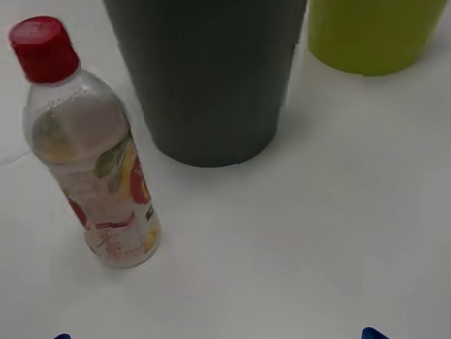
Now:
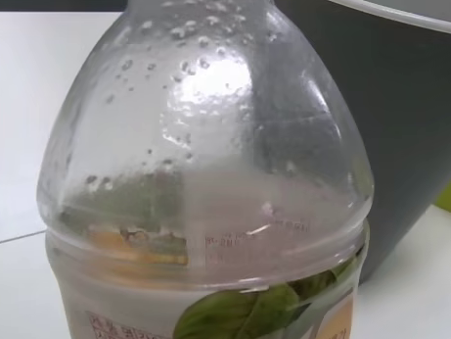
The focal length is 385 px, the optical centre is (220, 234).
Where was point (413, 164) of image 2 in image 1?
[227, 42]
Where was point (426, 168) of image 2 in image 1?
[240, 43]
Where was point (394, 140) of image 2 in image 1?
[200, 27]
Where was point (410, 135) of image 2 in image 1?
[209, 20]
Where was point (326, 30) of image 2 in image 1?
out of view
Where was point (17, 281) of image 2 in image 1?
out of view
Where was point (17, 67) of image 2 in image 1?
out of view
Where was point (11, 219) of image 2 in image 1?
out of view
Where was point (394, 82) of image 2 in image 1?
out of view
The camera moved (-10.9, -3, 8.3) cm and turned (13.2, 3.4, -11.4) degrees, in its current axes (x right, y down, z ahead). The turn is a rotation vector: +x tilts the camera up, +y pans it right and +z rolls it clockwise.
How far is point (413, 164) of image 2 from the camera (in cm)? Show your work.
In image 1: (227, 42)
Lens distortion: small
Corrected for the turn = (227, 42) rotated by (-13.2, -3.4, 11.4) degrees = (231, 145)
Parallax in x = 231 - 413 = -182 px
Pixels from centre = 231 - 220 = 11 px
Depth = (focal length * move right - pixels from centre * move ahead) / parallax = (385 * (-10.9) - 11 * 8.3) / (-182) = (-4196.5 - 91.3) / (-182) = -4287.8 / (-182) = 23.6 cm
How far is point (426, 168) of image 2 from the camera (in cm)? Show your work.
In image 1: (240, 43)
Lens distortion: small
Corrected for the turn = (240, 43) rotated by (-13.2, -3.4, 11.4) degrees = (242, 148)
Parallax in x = 242 - 426 = -184 px
Pixels from centre = 242 - 220 = 22 px
Depth = (focal length * move right - pixels from centre * move ahead) / parallax = (385 * (-10.9) - 22 * 8.3) / (-184) = (-4196.5 - 182.6) / (-184) = -4379.1 / (-184) = 23.8 cm
